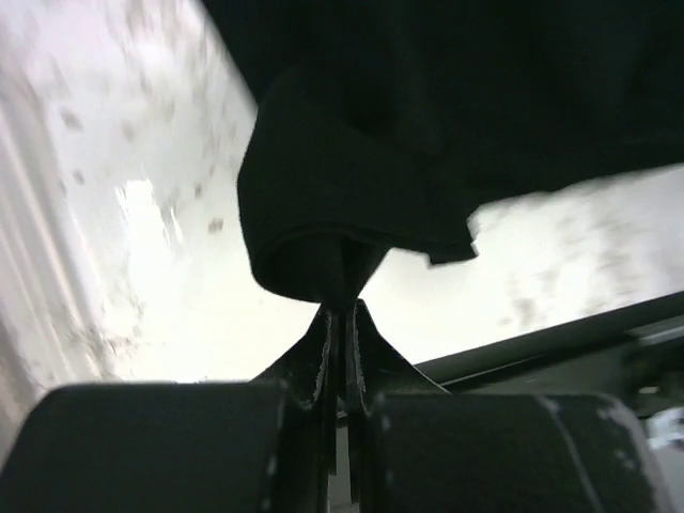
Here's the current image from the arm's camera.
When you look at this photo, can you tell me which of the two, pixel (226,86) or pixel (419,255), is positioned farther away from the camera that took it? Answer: pixel (419,255)
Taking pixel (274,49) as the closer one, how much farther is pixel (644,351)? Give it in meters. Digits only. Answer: 0.140
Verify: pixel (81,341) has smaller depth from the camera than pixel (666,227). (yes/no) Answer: yes
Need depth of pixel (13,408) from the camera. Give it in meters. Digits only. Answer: 0.273
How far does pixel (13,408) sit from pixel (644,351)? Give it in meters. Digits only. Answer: 0.536
